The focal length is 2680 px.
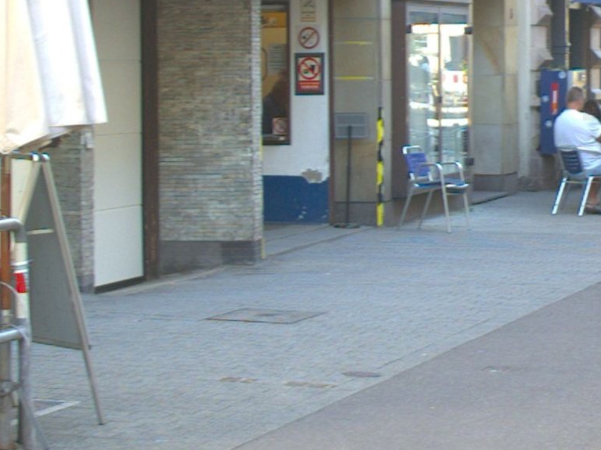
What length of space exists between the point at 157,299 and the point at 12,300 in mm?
6251

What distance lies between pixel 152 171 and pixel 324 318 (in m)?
4.45

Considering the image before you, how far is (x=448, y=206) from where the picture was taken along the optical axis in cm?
2747

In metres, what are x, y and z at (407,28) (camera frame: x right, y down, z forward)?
(1.02, -1.86, 25.48)

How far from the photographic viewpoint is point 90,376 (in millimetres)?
13293

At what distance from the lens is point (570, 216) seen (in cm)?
2763

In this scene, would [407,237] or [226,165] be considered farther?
[407,237]

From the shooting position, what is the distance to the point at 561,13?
32.5m

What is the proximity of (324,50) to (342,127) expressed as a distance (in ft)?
2.45

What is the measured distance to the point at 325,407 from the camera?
12408 millimetres

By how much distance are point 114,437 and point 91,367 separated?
219 centimetres

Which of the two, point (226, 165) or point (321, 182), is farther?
point (321, 182)

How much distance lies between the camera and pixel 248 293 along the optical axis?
18.6 metres

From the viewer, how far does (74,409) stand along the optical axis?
12.0 meters

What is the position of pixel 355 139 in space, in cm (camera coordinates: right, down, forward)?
(52, -81, 2562)

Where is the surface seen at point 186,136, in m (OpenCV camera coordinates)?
(-0.89, -0.68, 20.97)

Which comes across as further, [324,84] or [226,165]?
[324,84]

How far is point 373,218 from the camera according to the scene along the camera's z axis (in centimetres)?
2557

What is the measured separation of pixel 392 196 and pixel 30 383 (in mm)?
12721

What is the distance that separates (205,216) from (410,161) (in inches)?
201

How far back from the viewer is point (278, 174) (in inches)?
826
